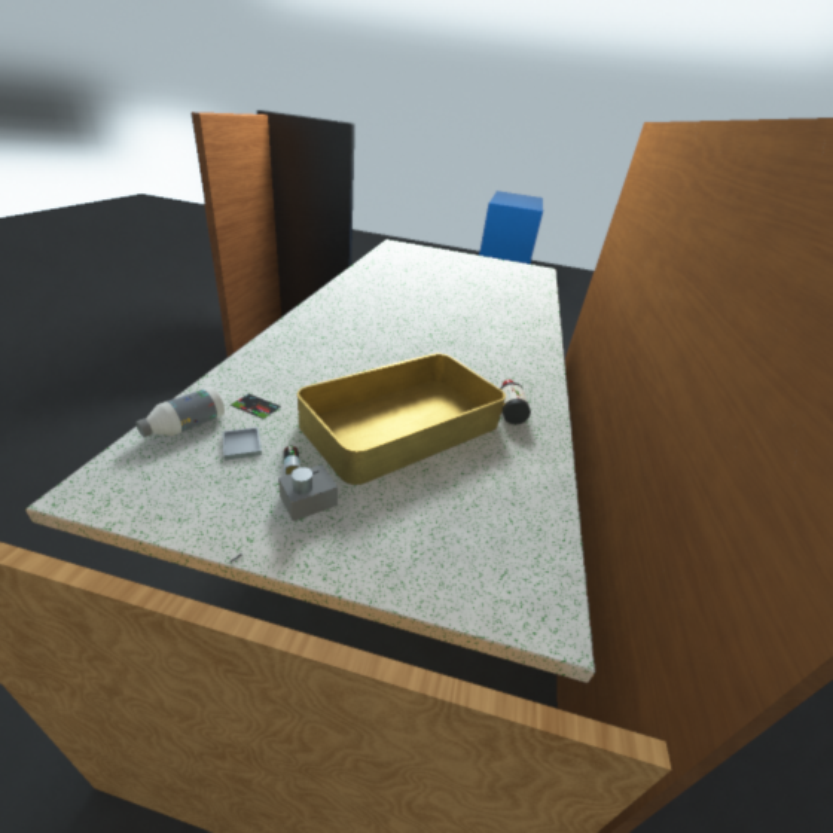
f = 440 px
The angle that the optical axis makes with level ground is 35°.
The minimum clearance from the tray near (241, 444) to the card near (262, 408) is 0.04 m.
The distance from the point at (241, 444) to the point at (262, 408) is 0.12 m.
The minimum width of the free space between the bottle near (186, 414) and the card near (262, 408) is 0.03 m.
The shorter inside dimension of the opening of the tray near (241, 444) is 0.06 m.
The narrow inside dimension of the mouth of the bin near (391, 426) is 0.21 m.
